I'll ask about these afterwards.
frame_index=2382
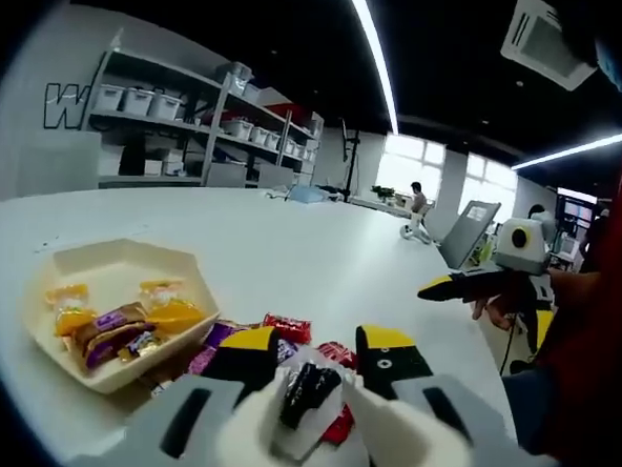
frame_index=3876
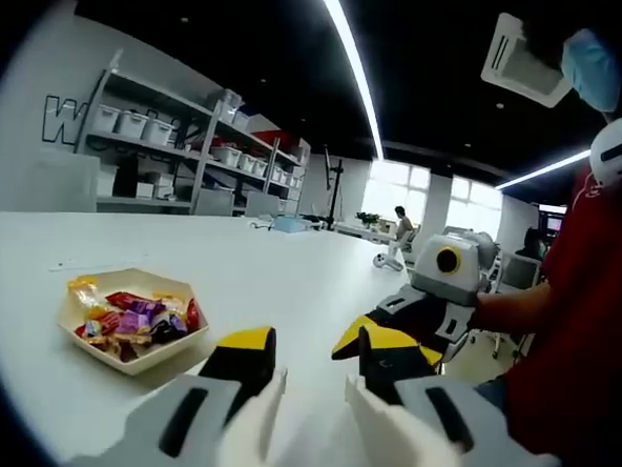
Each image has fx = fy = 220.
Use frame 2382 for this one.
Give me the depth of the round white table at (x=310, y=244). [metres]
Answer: ~0.490 m
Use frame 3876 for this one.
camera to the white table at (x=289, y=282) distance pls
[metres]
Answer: ~0.513 m
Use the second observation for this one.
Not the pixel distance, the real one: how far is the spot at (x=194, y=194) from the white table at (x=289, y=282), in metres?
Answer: ~2.245 m
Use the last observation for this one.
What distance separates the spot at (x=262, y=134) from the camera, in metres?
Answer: ~3.984 m
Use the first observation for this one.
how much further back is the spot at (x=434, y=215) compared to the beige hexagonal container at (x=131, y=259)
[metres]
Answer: ~4.690 m
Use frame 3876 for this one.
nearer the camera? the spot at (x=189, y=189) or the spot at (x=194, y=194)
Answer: the spot at (x=194, y=194)
